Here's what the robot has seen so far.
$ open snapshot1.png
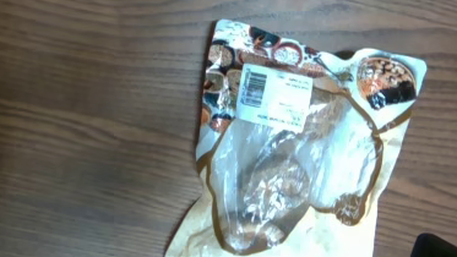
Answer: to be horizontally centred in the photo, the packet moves left.
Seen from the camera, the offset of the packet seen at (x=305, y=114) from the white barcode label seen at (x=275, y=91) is 2.2cm to the right, 1.6cm down and 0.3cm forward.
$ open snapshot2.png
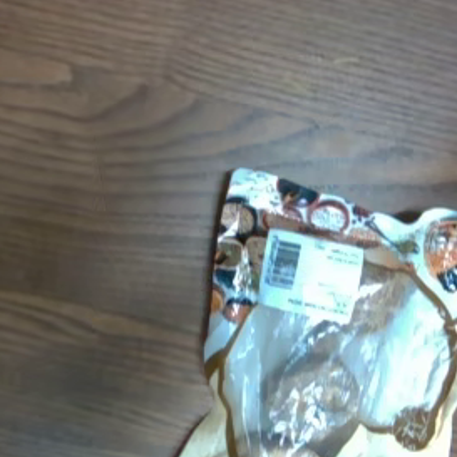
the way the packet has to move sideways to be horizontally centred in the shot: left.
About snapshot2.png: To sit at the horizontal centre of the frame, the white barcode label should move left.
